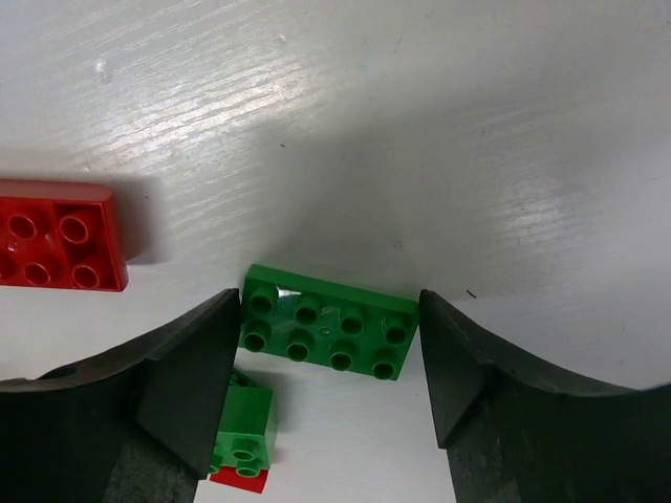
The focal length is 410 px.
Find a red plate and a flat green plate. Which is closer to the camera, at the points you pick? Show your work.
Red plate: at (58, 246), depth ≈ 12.8 cm
Flat green plate: at (327, 335), depth ≈ 14.8 cm
Depths: 12.8 < 14.8
Closer to the camera: red plate
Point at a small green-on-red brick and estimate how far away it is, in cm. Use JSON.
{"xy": [243, 445], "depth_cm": 14.9}
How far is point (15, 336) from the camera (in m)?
0.17
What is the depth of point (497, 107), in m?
0.12
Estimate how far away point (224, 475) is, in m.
0.17
